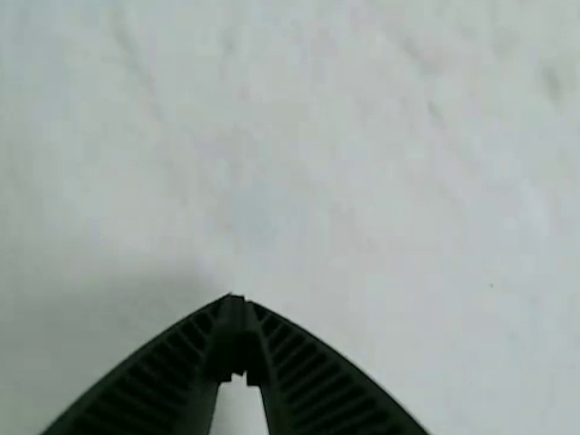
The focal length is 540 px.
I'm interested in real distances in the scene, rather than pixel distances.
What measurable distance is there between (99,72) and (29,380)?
0.083m

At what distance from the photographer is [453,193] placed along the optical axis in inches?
5.59

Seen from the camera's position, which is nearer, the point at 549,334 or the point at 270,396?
the point at 270,396

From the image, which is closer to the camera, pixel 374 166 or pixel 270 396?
pixel 270 396

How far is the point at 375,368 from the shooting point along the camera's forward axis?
0.135m

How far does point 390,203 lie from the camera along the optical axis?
0.464 ft

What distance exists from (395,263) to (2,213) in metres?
0.104

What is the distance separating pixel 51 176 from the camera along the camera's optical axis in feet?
0.467

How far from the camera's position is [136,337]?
0.444 feet

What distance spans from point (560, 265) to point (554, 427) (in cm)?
4.0

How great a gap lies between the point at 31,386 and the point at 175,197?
0.197 feet

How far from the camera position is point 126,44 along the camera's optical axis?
14.9cm

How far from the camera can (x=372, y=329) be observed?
0.447ft

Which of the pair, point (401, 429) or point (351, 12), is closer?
point (401, 429)

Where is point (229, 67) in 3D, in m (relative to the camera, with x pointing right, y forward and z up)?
(-0.017, 0.148, 0.041)

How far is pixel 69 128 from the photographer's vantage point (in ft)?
0.475

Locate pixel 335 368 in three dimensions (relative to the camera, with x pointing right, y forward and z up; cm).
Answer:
(0.8, 10.0, -2.8)

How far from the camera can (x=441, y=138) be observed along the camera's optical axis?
144mm

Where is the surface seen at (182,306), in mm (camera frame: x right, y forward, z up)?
(-28, 137, -23)

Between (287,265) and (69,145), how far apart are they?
0.067 metres

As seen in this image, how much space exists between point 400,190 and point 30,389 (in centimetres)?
10.8
